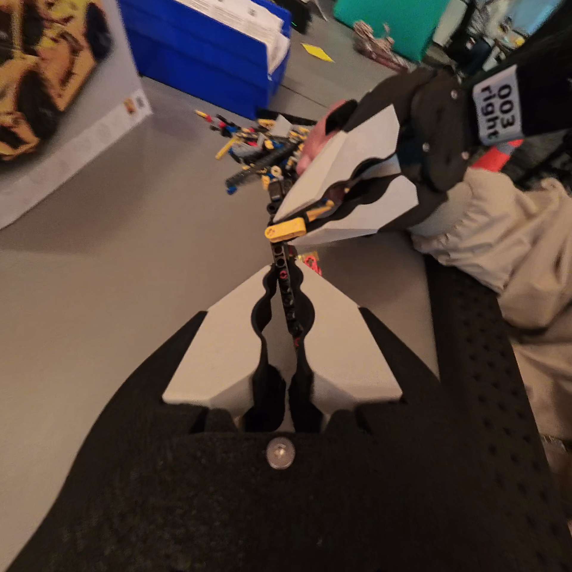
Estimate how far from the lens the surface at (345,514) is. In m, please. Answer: Approximately 0.04 meters.
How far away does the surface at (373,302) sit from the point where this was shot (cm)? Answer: It's about 29 centimeters away.
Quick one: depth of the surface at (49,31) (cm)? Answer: Its depth is about 20 centimeters.
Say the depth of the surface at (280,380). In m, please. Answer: Estimated at 0.21 meters.
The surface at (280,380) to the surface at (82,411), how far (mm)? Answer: Around 140 millimeters.
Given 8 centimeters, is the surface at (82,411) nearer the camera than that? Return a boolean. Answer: False
